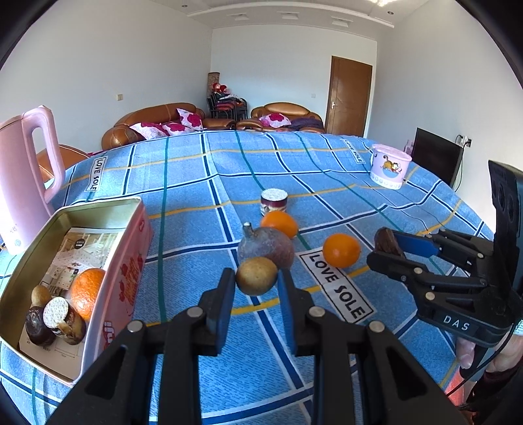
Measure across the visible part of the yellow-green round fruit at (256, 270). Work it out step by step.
Actual size ≈ 2.4 cm
Endpoints: (256, 256), (256, 295)
Size in pixels = 295 - 256 = 39 px
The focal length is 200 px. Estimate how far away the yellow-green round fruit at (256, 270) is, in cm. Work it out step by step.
Depth = focal length · actual size / size in pixels = 200 · 2.4 / 39 = 12.3 cm
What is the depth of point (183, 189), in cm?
30.4
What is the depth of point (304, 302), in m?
0.087
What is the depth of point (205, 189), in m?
0.302
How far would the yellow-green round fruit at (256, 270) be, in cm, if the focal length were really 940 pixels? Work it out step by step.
Depth = focal length · actual size / size in pixels = 940 · 2.4 / 39 = 57.8 cm
